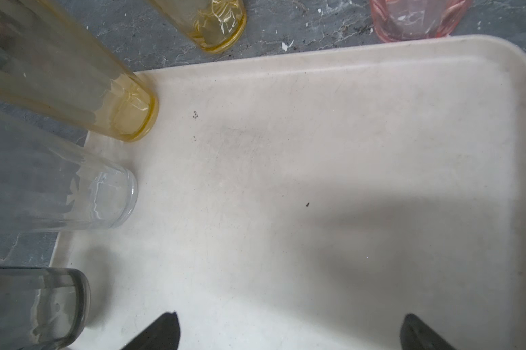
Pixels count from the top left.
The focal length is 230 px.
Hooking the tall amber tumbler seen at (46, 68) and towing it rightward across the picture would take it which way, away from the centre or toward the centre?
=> Toward the centre
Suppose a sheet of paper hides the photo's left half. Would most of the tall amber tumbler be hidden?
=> Yes
